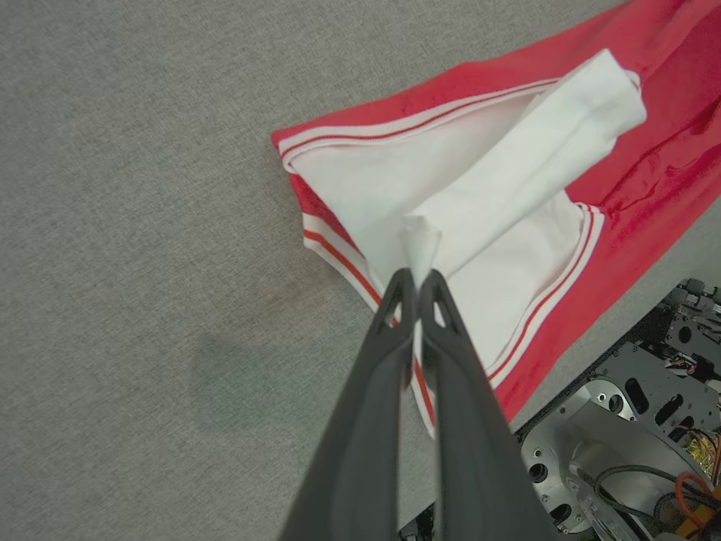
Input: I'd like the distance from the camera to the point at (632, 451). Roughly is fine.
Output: 0.37 metres
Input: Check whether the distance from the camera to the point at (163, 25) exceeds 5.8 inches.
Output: yep
